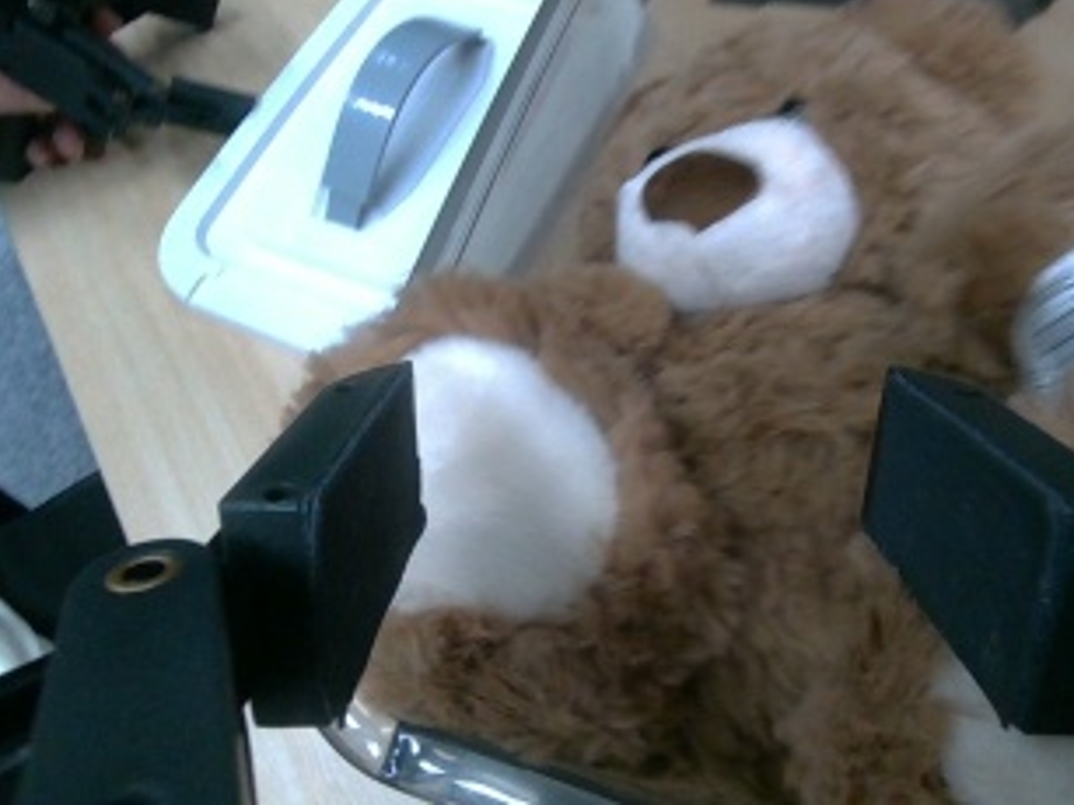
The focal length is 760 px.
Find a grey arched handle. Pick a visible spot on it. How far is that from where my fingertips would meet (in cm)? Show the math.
Where the fingertips would meet: at (629, 428), depth ≈ 11.2 cm
Grey arched handle: at (418, 43), depth ≈ 32.8 cm
Forward = object depth - fingertip depth = 32.8 - 11.2 = 21.6 cm
Right of the fingertips ≈ -7.4 cm
Down from the fingertips ≈ -15.4 cm
Distance = √(forward² + right² + down²) = √(21.6² + (-7.4)² + (-15.4)²) = 27.5 cm
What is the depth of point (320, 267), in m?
0.341
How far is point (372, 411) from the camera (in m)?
0.089
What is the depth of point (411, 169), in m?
0.362
